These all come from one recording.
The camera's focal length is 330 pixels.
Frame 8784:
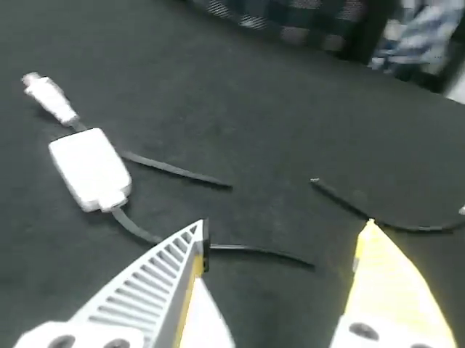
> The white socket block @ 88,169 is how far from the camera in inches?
7.8 inches
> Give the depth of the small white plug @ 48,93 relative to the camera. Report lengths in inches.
9.3 inches
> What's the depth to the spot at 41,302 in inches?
6.4 inches
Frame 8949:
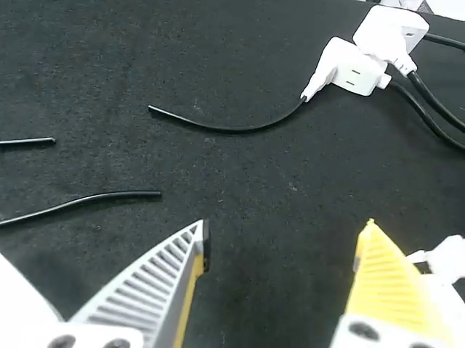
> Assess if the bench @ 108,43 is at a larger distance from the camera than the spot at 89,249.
Yes
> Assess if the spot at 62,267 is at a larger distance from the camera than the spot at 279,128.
No
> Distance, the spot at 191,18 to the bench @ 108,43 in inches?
3.0 inches
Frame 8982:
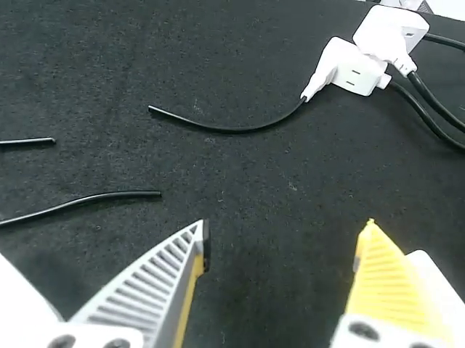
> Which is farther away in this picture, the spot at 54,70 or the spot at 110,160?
The spot at 54,70
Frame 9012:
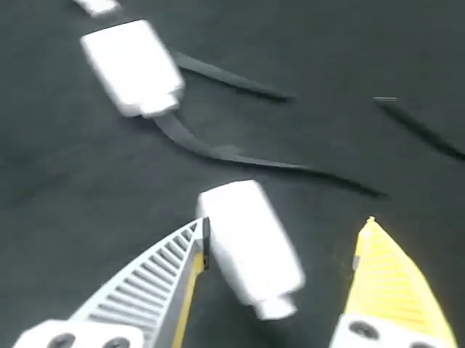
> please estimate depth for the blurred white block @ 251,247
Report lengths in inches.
5.2 inches
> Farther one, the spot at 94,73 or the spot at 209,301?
The spot at 94,73
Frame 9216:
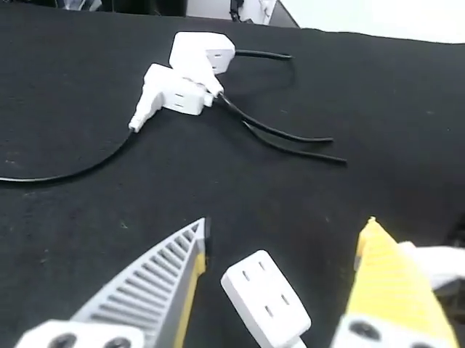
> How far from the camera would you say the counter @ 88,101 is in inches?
10.7 inches
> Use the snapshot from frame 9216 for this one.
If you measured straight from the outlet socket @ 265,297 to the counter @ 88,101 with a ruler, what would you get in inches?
8.1 inches
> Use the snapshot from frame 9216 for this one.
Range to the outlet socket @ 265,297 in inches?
7.1 inches
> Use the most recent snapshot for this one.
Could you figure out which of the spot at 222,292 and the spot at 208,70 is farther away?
The spot at 208,70
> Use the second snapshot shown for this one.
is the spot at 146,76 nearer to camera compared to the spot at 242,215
No
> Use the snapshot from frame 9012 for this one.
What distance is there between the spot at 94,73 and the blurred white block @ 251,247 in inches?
5.4 inches
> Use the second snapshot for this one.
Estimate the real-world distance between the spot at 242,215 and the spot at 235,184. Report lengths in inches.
0.8 inches
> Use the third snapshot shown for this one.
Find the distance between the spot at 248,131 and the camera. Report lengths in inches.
8.7 inches
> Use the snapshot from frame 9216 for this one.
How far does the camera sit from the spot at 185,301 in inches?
4.0 inches
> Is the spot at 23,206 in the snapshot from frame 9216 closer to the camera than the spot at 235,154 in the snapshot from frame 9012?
No
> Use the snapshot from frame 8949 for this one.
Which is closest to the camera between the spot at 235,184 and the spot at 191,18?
The spot at 235,184
